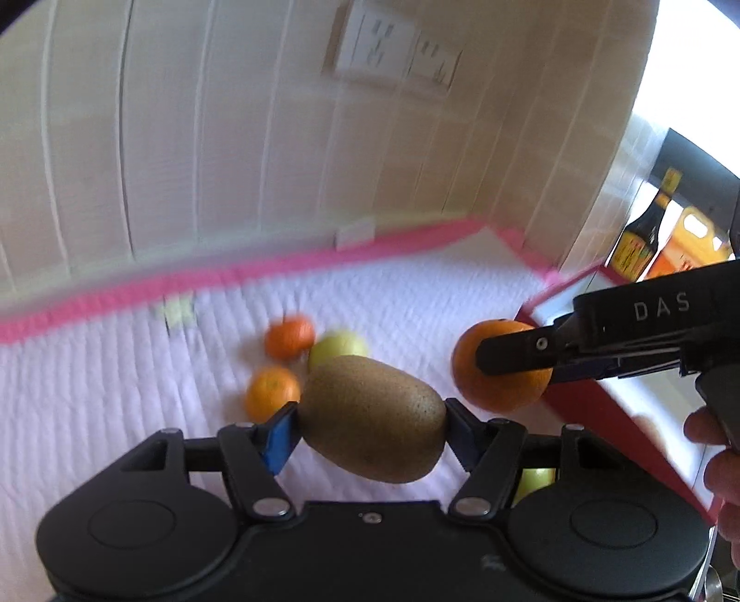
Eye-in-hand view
> A robot reported the brown kiwi as the more distant object compared with the orange at 273,385. Was that report accurate?
no
> If depth keying removed only the more distant of the orange at 273,385 and the brown kiwi, would the brown kiwi disappear from the picture?
no
